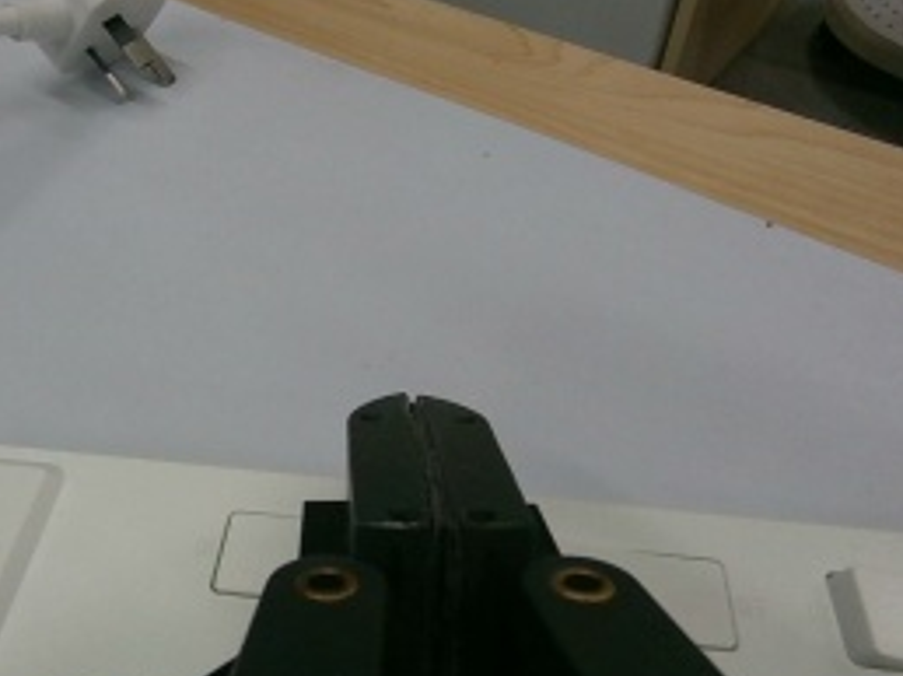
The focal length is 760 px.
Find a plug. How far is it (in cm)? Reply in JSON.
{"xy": [113, 36], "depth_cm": 23.5}
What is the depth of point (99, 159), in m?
0.226
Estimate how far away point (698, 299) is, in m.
0.179
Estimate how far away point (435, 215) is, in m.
0.202
